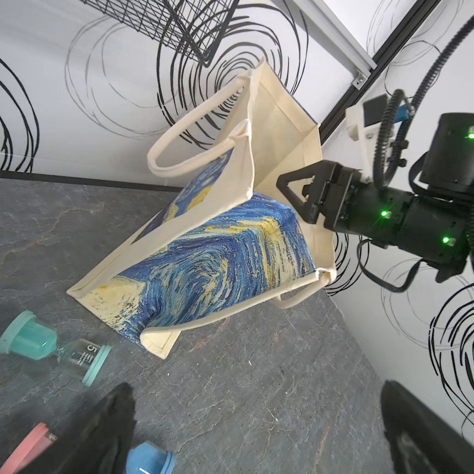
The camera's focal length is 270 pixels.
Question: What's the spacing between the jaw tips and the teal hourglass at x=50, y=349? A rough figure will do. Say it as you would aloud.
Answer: Three hundred fifteen millimetres

